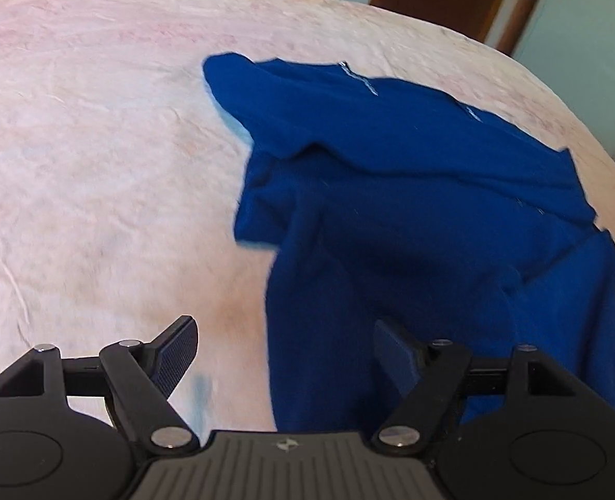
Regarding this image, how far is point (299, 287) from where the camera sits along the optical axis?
20.7 cm

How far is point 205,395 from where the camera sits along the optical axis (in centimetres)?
16.8

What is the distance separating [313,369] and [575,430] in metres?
0.127

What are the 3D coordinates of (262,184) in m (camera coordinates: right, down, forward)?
(-0.030, -0.044, 0.258)

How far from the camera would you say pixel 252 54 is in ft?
1.325

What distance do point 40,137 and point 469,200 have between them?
357 mm

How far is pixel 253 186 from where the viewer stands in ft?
0.829

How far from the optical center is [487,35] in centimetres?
232.1

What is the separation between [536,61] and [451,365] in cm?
165.8

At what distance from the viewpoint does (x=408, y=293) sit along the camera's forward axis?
22.5 cm

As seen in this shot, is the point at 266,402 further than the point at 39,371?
Yes

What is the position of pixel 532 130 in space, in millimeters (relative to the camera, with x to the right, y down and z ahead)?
(359, -182, 520)

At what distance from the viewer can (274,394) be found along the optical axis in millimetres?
168

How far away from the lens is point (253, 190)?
0.250 m

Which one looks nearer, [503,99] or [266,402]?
[266,402]

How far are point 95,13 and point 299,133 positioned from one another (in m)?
0.379

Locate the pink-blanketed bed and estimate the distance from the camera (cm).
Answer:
(57, 170), 22.1 cm

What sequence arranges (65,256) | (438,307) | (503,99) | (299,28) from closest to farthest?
(65,256) < (438,307) < (299,28) < (503,99)
